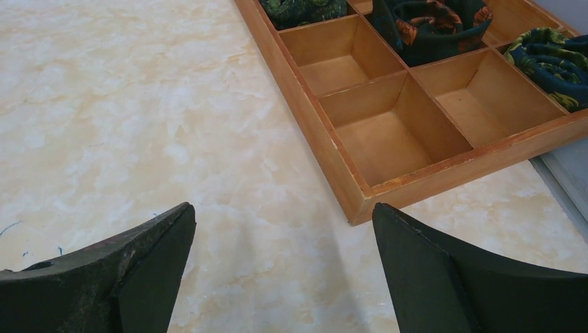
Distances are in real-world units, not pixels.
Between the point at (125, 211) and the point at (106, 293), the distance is 0.170 m.
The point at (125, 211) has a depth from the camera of 0.227 m.
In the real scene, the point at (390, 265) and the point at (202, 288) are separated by 0.132 m, point to point.
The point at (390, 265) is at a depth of 0.126 m.
